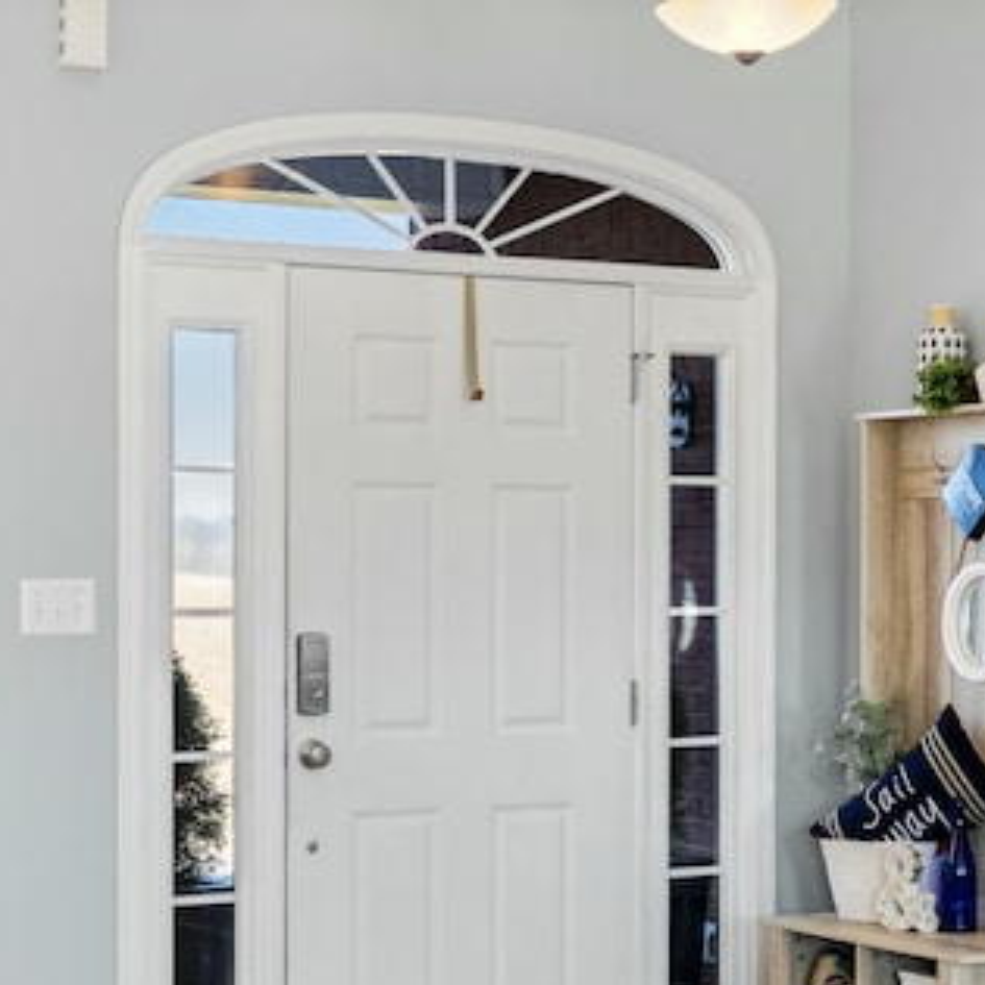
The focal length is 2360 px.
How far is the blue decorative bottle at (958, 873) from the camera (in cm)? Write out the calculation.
Edges: (958, 827), (958, 933)
True span: about 24.1 cm
Span in the image = 933 - 827 = 106 px
Distance from the camera = focal length * true span / span in the image = 2360 * 24.1 / 106 = 536.6 cm
